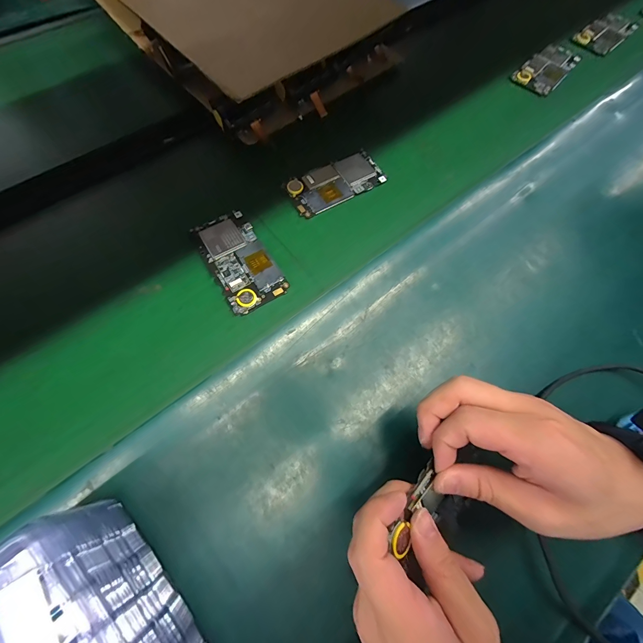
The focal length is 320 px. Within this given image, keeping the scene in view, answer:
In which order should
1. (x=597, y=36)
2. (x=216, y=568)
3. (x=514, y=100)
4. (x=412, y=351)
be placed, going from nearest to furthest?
(x=216, y=568)
(x=412, y=351)
(x=514, y=100)
(x=597, y=36)

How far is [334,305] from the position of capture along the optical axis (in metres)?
0.333

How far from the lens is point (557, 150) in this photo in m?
0.427

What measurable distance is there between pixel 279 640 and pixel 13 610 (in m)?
0.171

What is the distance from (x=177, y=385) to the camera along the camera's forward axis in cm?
30.7

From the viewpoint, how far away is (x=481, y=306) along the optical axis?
13.83 inches

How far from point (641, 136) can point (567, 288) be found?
0.294m

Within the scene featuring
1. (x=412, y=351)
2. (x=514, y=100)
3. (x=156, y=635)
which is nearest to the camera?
(x=156, y=635)

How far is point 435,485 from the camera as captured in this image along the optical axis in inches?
8.43

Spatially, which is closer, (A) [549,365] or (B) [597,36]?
(A) [549,365]

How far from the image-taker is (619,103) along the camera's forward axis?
18.66 inches

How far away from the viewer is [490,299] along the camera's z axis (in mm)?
355

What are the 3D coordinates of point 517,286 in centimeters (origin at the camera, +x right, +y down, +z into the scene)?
(22.3, -4.0, 36.3)

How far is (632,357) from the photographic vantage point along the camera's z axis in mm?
334

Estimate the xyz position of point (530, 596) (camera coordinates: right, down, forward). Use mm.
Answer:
(174, 229, 265)

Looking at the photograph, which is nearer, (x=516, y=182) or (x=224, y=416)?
(x=224, y=416)

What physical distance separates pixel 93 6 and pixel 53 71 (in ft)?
0.456

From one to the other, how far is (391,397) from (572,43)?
69.1 cm

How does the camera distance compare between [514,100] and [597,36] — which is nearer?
[514,100]

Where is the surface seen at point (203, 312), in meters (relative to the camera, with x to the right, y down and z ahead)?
(-0.125, -0.010, 0.338)

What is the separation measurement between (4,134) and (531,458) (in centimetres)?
73.6

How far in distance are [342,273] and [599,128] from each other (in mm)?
443

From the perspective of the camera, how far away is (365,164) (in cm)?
41.5
